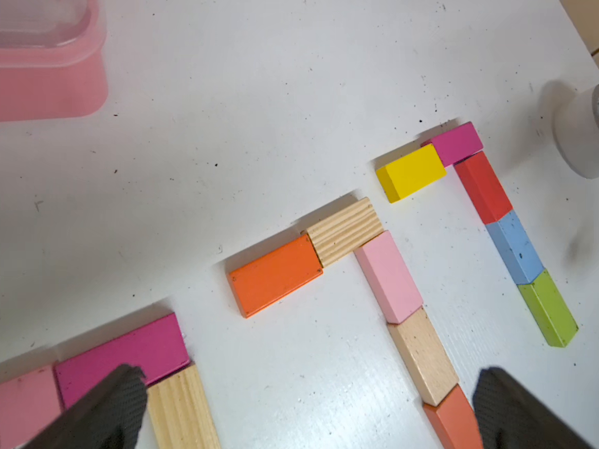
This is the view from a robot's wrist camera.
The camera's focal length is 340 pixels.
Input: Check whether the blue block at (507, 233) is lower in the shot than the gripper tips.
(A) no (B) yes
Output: A
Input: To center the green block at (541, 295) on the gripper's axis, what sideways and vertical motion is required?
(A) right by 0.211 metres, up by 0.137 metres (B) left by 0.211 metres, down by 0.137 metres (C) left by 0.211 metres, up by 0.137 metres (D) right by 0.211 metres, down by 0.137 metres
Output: D
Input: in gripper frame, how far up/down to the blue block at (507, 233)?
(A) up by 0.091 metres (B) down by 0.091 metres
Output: B
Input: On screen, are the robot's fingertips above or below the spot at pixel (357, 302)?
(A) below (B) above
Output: A
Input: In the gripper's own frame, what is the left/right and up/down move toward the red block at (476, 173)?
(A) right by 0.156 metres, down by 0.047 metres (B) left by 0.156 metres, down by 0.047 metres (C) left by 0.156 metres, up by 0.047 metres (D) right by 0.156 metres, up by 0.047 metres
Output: A
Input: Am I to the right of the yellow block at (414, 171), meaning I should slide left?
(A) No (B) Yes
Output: A
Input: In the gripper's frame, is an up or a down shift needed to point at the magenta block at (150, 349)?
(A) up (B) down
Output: B
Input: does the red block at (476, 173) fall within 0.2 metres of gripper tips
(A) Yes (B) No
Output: B
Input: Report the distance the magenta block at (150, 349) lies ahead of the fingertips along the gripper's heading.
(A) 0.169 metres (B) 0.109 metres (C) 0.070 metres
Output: C
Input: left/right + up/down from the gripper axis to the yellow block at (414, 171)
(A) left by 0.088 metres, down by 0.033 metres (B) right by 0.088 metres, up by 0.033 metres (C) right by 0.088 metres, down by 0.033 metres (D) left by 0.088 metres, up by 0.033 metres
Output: C
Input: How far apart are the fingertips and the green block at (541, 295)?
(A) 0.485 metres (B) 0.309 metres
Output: B
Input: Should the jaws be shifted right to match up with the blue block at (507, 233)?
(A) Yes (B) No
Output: A
